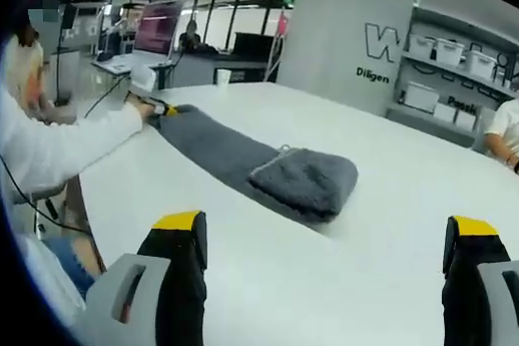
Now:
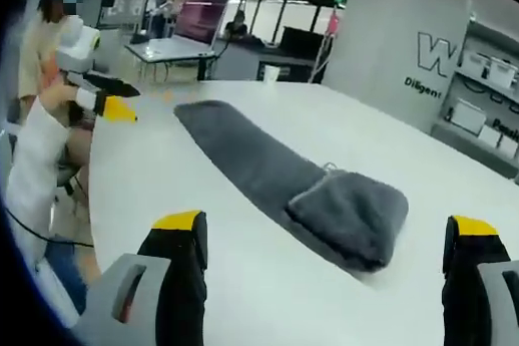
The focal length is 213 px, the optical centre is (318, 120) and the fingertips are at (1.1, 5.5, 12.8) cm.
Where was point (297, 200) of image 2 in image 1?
[257, 172]
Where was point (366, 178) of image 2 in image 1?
[315, 152]
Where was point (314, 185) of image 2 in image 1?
[270, 160]
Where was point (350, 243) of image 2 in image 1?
[305, 201]
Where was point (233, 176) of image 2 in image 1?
[202, 162]
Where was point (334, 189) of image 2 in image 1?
[289, 163]
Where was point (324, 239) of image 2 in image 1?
[283, 201]
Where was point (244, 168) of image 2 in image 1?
[211, 156]
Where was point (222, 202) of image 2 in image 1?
[196, 181]
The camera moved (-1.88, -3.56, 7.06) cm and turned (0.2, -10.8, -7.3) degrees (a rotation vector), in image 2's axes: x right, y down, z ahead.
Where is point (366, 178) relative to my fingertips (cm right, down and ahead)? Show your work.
Same point in image 1: (315, 152)
Lens distortion: too large to triangulate
Depth by eye: about 37.9 cm
Right of the camera: about 8.8 cm
Down from the camera: about 10.7 cm
Offset = (right, down, depth) - fingertips = (8.8, 10.7, 37.9) - (1.1, 5.5, 12.8) = (7.7, 5.2, 25.1) cm
Between the fingers? no
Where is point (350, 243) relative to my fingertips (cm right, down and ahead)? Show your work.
Same point in image 1: (305, 201)
Lens distortion: too large to triangulate
Depth by eye: about 23.8 cm
Right of the camera: about 4.0 cm
Down from the camera: about 15.7 cm
Offset = (right, down, depth) - fingertips = (4.0, 15.7, 23.8) - (1.1, 5.5, 12.8) = (2.9, 10.2, 11.0) cm
Between the fingers? no
